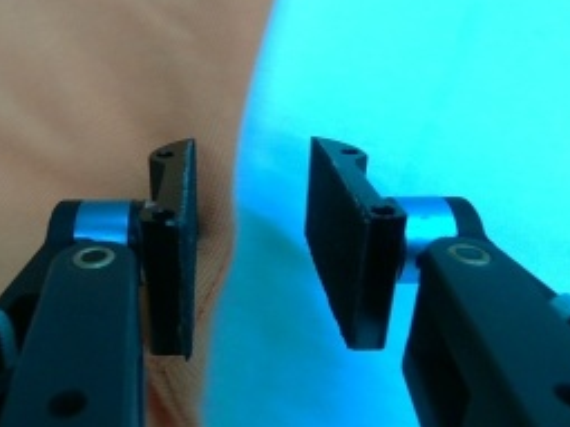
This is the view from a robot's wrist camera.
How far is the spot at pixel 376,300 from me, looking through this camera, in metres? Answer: 0.089 m
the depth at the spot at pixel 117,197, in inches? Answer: 5.0 in
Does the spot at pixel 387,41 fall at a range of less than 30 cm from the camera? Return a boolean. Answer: True
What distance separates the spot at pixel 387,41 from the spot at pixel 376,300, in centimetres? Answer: 8.9 cm
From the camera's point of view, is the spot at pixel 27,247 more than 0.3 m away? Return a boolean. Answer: False
